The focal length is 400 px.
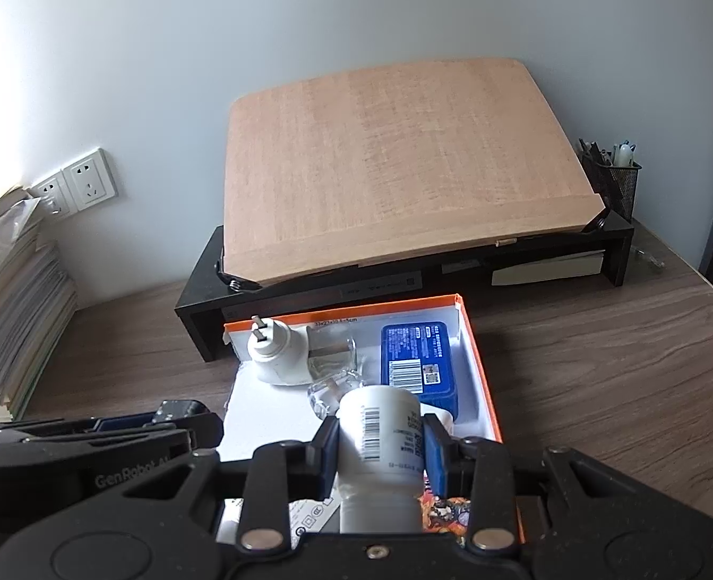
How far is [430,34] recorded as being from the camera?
1.395ft

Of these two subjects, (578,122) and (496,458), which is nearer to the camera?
(496,458)

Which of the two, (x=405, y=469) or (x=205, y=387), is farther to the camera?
(x=205, y=387)

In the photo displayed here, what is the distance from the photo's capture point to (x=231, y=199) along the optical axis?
40.1cm

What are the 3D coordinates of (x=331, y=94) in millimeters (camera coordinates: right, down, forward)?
(-32, -236, 437)

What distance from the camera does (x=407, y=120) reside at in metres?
0.409

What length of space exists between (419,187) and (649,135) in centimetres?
46.0

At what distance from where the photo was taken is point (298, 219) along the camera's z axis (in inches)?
14.95

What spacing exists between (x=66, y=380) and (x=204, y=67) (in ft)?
1.496

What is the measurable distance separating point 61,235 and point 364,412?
0.665 metres

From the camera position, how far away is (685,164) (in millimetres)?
510

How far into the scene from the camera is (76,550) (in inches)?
1.62

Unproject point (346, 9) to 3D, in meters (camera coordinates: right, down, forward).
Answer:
(-0.018, -0.354, 0.406)

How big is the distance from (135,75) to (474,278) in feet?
1.719

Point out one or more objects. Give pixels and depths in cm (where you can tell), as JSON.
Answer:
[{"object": "box", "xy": [474, 361], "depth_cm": 28.5}, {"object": "white bottle", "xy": [379, 436], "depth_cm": 11.6}, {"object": "mesh pen holder", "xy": [615, 178]}]

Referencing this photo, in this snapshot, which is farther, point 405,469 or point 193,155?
point 193,155

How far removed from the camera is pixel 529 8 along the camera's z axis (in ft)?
1.303

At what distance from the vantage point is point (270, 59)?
436 mm
